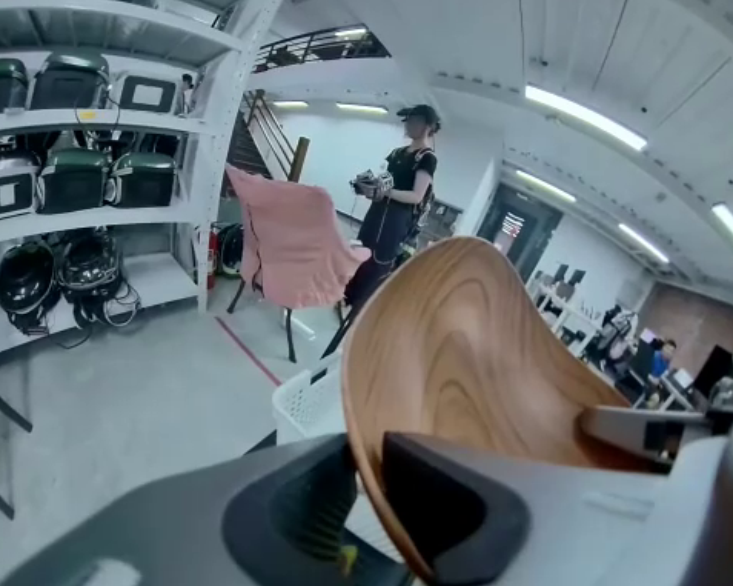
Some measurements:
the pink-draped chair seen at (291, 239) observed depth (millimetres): 931
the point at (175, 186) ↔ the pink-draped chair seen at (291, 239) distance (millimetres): 1035
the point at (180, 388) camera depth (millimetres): 776
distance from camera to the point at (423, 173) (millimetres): 1329
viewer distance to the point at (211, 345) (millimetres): 1051
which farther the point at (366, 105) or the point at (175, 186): point at (366, 105)
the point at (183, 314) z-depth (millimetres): 1158
